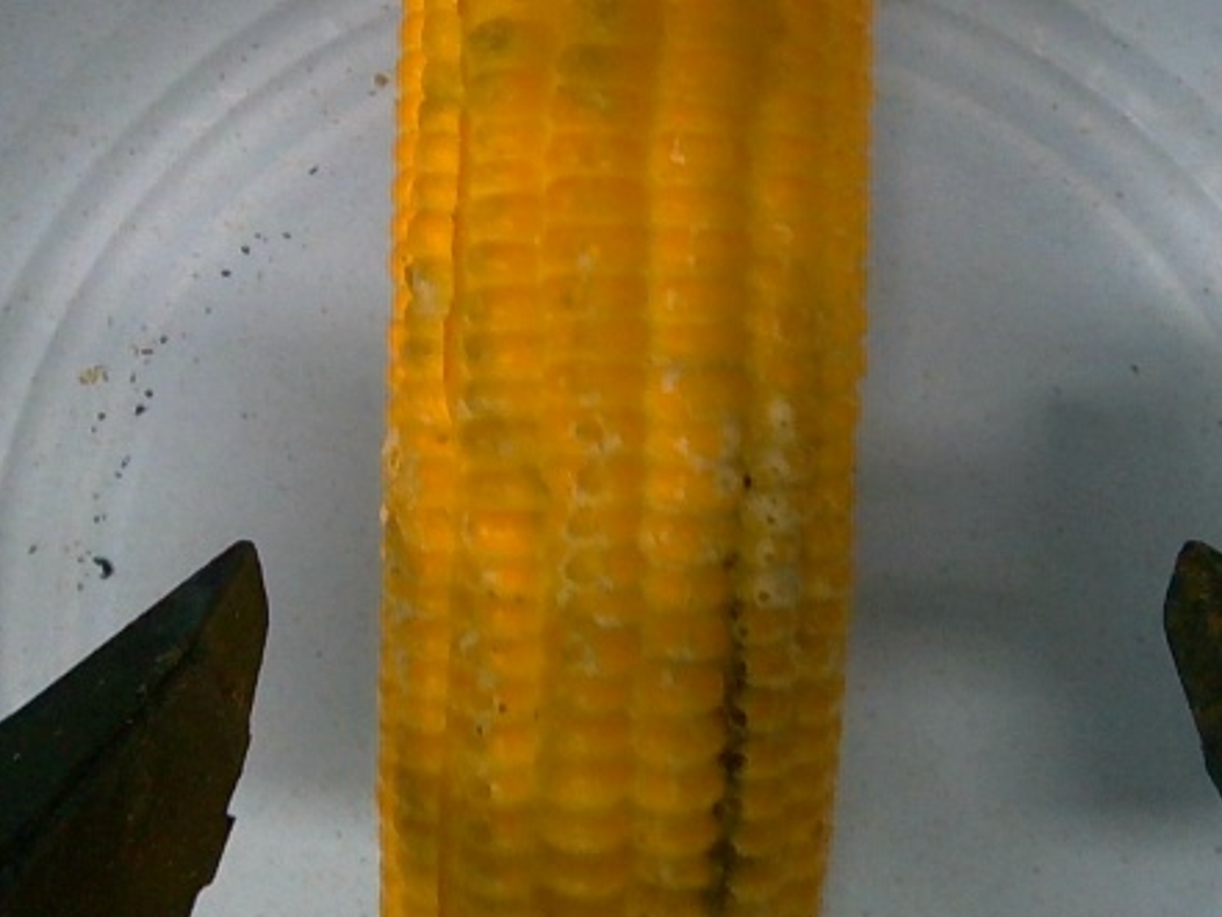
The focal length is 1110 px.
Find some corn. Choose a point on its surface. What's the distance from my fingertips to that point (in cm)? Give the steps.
Where the fingertips would meet: pixel (689, 571), depth ≈ 10.0 cm
Corn: pixel (635, 62), depth ≈ 9.1 cm
Forward = object depth - fingertip depth = 9.1 - 10.0 = -0.9 cm
Right of the fingertips ≈ -0.5 cm
Down from the fingertips ≈ -4.4 cm
Total distance = √(forward² + right² + down²) = √((-0.9)² + (-0.5)² + (-4.4)²) = 4.5 cm
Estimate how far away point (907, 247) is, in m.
0.136
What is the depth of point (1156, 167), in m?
0.131
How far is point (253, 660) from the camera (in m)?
0.099
